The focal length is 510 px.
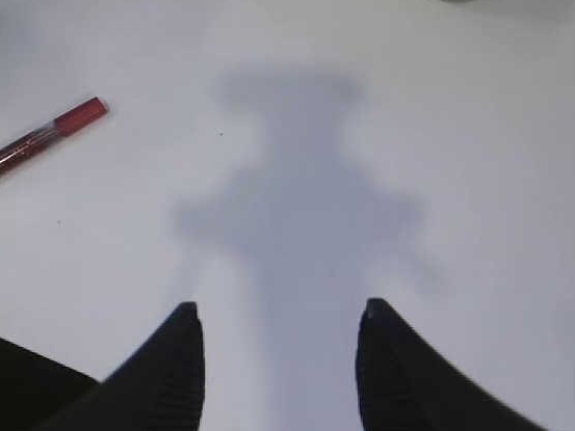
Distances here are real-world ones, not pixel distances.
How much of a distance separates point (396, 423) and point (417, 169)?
0.296 meters

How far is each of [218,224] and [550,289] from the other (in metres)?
0.239

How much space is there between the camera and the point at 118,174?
34.6 cm

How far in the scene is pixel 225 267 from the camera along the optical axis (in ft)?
1.129

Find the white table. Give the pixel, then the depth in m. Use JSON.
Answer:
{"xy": [489, 186], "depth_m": 0.373}

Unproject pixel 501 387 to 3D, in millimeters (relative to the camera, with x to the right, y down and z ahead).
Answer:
(145, 117, 352)

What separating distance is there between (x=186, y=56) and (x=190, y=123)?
0.049 m

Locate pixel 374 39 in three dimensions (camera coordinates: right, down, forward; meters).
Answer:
(0.065, -0.131, 0.381)

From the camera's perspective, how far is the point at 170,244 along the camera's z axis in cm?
34.3

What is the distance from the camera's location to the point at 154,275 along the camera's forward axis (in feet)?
1.111

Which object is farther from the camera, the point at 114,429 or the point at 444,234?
the point at 444,234

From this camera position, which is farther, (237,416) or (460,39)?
(460,39)

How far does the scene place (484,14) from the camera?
0.394m

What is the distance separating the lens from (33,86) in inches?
13.73

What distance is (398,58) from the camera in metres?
0.381

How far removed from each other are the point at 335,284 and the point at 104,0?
0.848 ft

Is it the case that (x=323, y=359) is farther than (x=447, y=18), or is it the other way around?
(x=447, y=18)

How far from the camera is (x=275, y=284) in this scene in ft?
1.134
